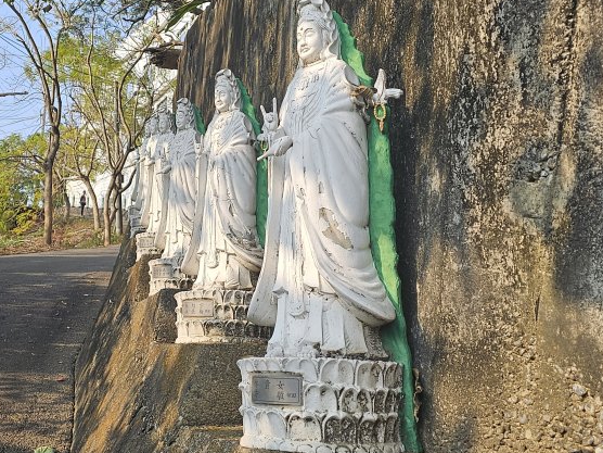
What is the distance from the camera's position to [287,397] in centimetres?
335

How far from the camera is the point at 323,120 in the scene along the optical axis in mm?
3720

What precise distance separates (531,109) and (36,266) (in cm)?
1157

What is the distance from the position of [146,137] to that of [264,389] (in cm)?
670

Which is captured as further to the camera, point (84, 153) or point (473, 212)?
point (84, 153)

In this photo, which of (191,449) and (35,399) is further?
(35,399)

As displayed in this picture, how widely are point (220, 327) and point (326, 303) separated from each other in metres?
1.51

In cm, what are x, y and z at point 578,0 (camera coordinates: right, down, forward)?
(94, -77, 300)

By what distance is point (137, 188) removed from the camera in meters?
10.7

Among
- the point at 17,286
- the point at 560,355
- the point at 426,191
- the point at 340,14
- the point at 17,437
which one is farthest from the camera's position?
the point at 17,286

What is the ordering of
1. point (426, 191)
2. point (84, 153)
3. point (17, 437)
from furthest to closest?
point (84, 153) > point (17, 437) > point (426, 191)

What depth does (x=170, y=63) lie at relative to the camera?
12757 millimetres

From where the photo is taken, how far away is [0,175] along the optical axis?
25507 millimetres

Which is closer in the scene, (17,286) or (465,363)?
(465,363)

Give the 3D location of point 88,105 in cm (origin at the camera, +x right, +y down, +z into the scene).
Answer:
(-594, -335, 2399)

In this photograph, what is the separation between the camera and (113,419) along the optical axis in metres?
5.49

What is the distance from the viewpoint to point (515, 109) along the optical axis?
3190 millimetres

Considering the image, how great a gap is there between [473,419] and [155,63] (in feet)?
32.7

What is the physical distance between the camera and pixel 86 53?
21836 millimetres

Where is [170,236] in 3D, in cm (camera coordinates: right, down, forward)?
(-105, 8, 700)

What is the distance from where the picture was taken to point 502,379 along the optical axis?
10.4 feet

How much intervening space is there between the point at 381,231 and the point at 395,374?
1.97ft

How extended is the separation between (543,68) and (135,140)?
1880 centimetres
